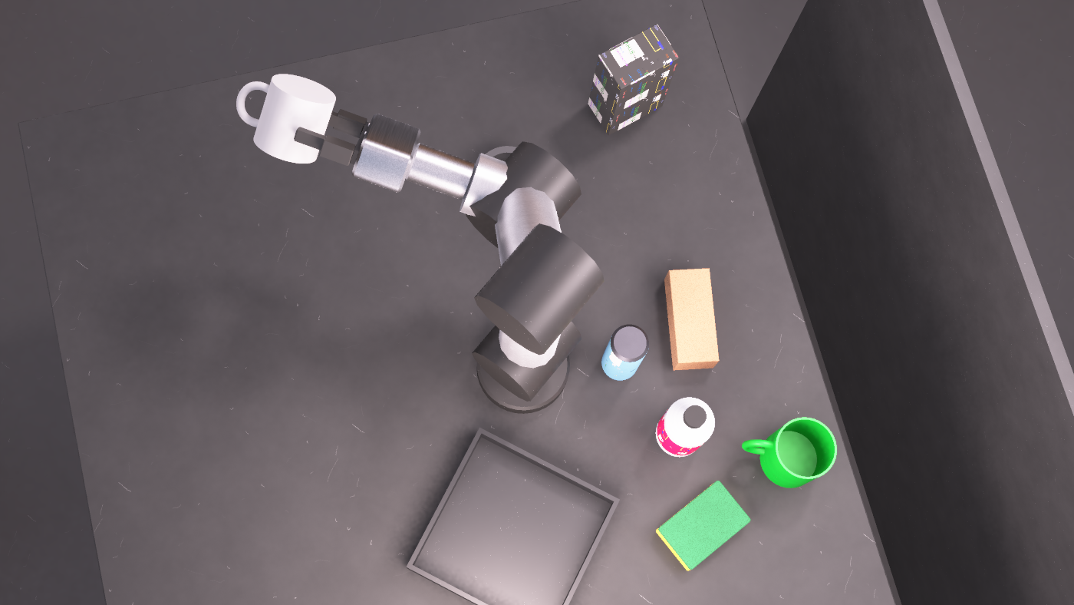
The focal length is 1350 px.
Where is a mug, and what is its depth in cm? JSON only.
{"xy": [288, 115], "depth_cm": 161.6}
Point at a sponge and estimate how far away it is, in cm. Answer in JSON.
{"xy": [703, 525], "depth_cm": 189.1}
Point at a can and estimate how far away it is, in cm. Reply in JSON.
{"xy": [624, 352], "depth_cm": 184.1}
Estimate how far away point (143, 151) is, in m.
2.02
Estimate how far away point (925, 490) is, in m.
2.39
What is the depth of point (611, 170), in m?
2.05
